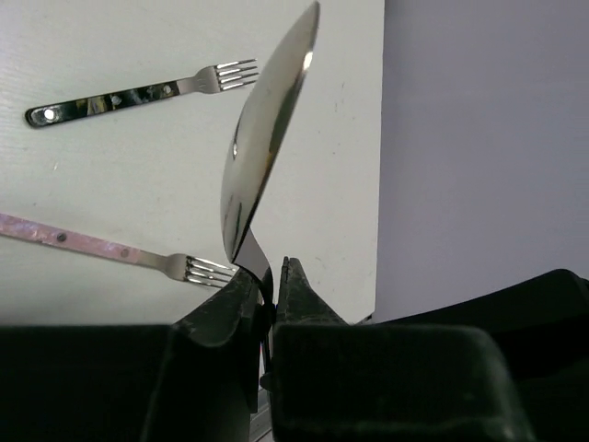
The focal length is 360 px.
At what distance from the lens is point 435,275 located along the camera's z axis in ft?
2.349

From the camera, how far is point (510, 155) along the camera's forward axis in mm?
635

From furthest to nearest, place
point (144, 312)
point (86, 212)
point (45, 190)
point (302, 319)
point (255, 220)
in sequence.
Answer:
point (255, 220), point (144, 312), point (86, 212), point (45, 190), point (302, 319)

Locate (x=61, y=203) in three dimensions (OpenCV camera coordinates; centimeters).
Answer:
(-15.3, -1.5, 24.2)

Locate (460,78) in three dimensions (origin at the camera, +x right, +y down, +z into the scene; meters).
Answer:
(0.325, -0.274, 0.673)

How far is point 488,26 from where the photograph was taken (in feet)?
2.112

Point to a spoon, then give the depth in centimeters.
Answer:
(265, 147), 8.7 centimeters

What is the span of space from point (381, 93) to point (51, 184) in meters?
0.618

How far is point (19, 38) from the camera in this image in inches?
8.54

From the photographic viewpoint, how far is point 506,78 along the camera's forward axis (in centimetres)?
63.2

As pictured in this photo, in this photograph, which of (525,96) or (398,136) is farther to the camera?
(398,136)

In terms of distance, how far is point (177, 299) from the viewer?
0.328 metres

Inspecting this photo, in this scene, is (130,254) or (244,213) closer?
(244,213)

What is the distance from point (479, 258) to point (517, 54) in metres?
0.363

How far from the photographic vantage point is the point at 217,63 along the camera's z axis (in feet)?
1.143

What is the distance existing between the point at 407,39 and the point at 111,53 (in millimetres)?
642

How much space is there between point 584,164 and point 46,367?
0.750 m

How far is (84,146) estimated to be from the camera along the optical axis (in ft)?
0.826
